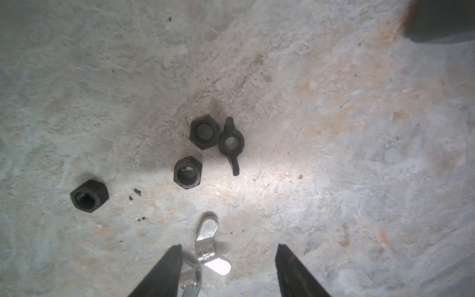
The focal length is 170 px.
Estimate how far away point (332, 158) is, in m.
0.142
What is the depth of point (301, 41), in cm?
11.3
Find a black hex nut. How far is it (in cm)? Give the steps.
Position in the image: (89, 195)
Opposite edges: (82, 184), (98, 207)
Apparent size = √((98 - 82)² + (207 - 184)²) = 28 px
Physical size ≈ 2.0 cm
Depth = focal length · physical size / apparent size = 170 · 2.0 / 28 = 12.1 cm
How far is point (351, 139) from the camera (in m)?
0.138
